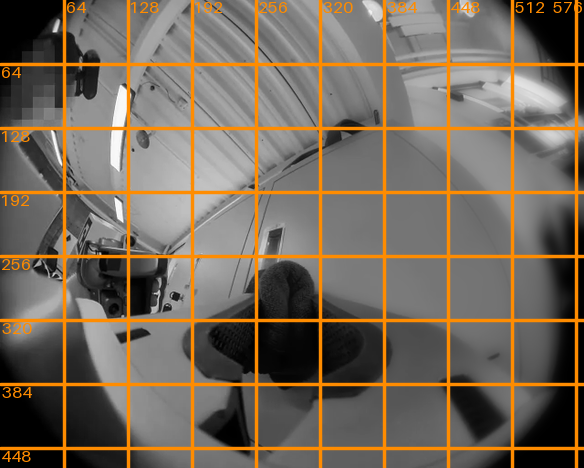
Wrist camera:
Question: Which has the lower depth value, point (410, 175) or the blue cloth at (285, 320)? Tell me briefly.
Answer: The blue cloth at (285, 320), I think.

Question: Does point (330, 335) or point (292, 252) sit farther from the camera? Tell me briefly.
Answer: Point (292, 252) is deeper.

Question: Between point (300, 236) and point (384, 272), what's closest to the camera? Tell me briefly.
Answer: Point (384, 272) is closer to the camera.

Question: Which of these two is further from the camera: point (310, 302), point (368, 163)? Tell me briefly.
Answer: I think point (368, 163).

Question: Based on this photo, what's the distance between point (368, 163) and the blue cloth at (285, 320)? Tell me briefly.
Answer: Estimated: 21.3 cm.

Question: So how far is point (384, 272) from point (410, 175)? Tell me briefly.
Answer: 11.5 cm

